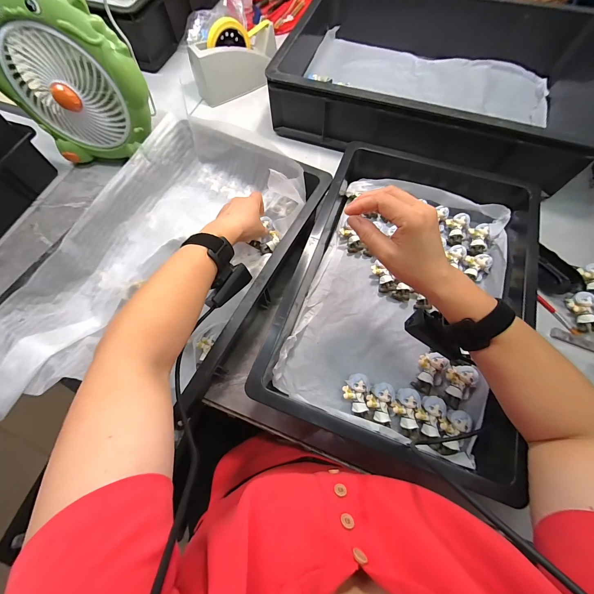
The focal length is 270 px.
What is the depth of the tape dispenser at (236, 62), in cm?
62.1
